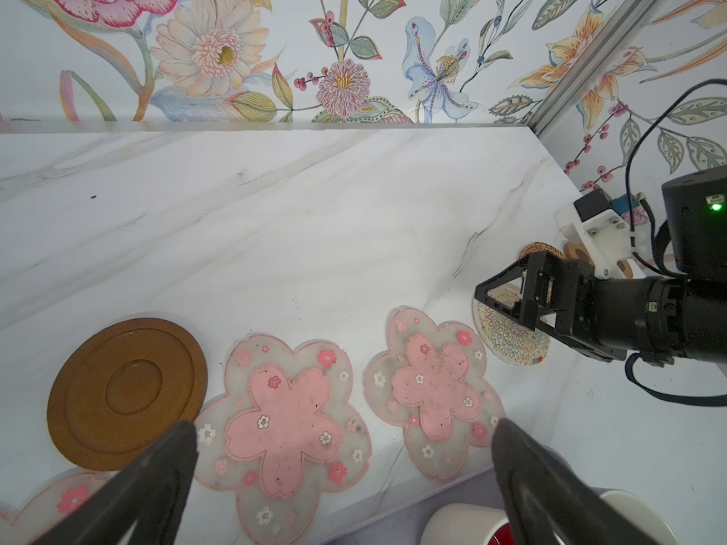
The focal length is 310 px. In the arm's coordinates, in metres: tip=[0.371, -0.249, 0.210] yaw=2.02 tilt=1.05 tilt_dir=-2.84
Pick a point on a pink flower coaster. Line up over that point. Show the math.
Pink flower coaster: pixel (286, 425)
Going straight down, the gripper lands at: (285, 463)
Gap right in the image ≈ -0.002 m
Gap up in the image ≈ 0.028 m
Image right, in the arm's axes = (cos(yaw), sin(yaw)) = (cos(2.02), sin(2.02)) = (-0.434, 0.901)
Image up, in the arm's axes = (-sin(yaw), cos(yaw)) = (-0.901, -0.434)
Move = gap right × image right + gap up × image up = -0.002 × (-0.434, 0.901) + 0.028 × (-0.901, -0.434) = (-0.024, -0.014) m
Goal = tip + move = (0.371, -0.249) + (-0.024, -0.014) = (0.347, -0.263) m
Distance to move = √((-0.024)² + (-0.014)²) = 0.028 m
Already lined up (within 0.02 m)? 0.028 ≥ 0.02, so no
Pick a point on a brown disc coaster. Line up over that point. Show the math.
Brown disc coaster: pixel (127, 394)
Going straight down, the gripper lands at: (285, 463)
Gap right in the image ≈ -0.131 m
Gap up in the image ≈ 0.046 m
Image right, in the arm's axes = (cos(yaw), sin(yaw)) = (cos(2.02), sin(2.02)) = (-0.434, 0.901)
Image up, in the arm's axes = (-sin(yaw), cos(yaw)) = (-0.901, -0.434)
Move = gap right × image right + gap up × image up = -0.131 × (-0.434, 0.901) + 0.046 × (-0.901, -0.434) = (0.015, -0.138) m
Goal = tip + move = (0.371, -0.249) + (0.015, -0.138) = (0.386, -0.387) m
Distance to move = √(0.015² + (-0.138)²) = 0.139 m
Already lined up (within 0.02 m)? 0.139 ≥ 0.02, so no
